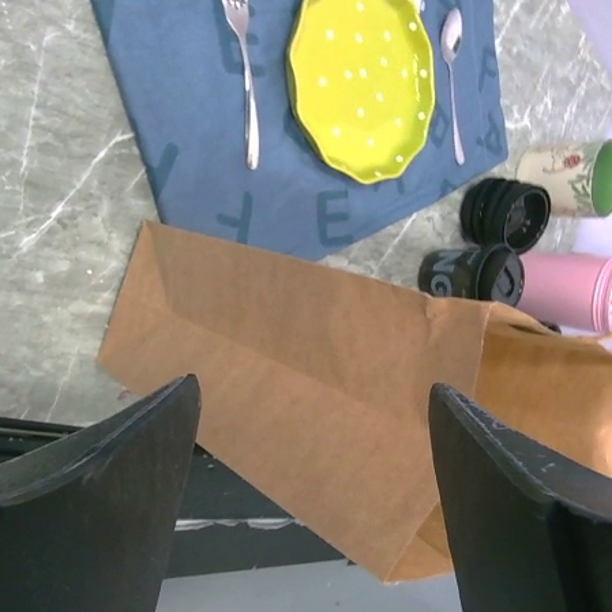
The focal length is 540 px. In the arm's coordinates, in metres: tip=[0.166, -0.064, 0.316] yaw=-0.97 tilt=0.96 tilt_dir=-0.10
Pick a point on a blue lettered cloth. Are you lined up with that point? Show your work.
Blue lettered cloth: at (169, 41)
Where the gripper would land, going straight down: (26, 279)
Error right in the picture ≈ 0.110 m
Error up in the picture ≈ 0.174 m
Picture right, in the arm's axes = (cos(yaw), sin(yaw)) = (cos(-0.97), sin(-0.97)) = (0.565, -0.825)
Picture up, in the arm's axes = (-sin(yaw), cos(yaw)) = (0.825, 0.565)
Move = error right × picture right + error up × picture up = 0.110 × (0.565, -0.825) + 0.174 × (0.825, 0.565) = (0.206, 0.008) m
New position = tip + move = (0.166, -0.064) + (0.206, 0.008) = (0.372, -0.056) m
Distance to move = √(0.206² + 0.008²) = 0.206 m
Lined up (within 0.02 m)? 0.206 ≥ 0.02, so no
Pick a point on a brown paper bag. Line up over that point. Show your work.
Brown paper bag: at (315, 360)
Where the gripper would land, going straight down: (26, 279)
Error right in the picture ≈ 0.078 m
Error up in the picture ≈ -0.026 m
Picture right, in the arm's axes = (cos(yaw), sin(yaw)) = (cos(-0.97), sin(-0.97)) = (0.565, -0.825)
Picture up, in the arm's axes = (-sin(yaw), cos(yaw)) = (0.825, 0.565)
Move = error right × picture right + error up × picture up = 0.078 × (0.565, -0.825) + (-0.026) × (0.825, 0.565) = (0.023, -0.079) m
New position = tip + move = (0.166, -0.064) + (0.023, -0.079) = (0.189, -0.143) m
Distance to move = √(0.023² + (-0.079)²) = 0.082 m
Lined up already (within 0.02 m)? 0.082 ≥ 0.02, so no
